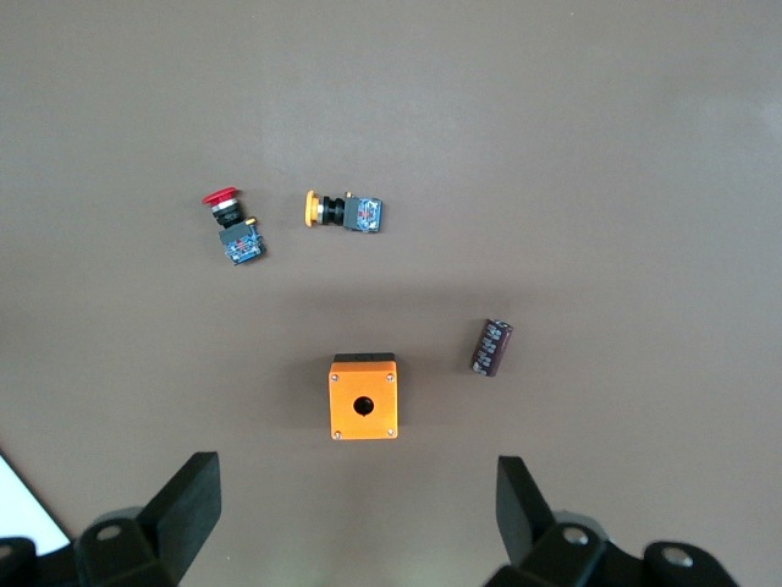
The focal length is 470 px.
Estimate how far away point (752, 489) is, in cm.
60.7
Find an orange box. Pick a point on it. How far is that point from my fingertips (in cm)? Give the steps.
Where the fingertips would meet: pixel (362, 467), depth ≈ 16.4 cm
Orange box: pixel (362, 379), depth ≈ 50.1 cm
Ahead = object depth - fingertip depth = 50.1 - 16.4 = 33.7 cm
Right of the fingertips ≈ -2.3 cm
Down from the fingertips ≈ 2.9 cm
Straight-line distance = sqrt(ahead^2 + right^2 + down^2) = sqrt(33.7^2 + (-2.3)^2 + 2.9^2) = 33.9 cm
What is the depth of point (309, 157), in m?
0.513
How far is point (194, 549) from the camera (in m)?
0.130
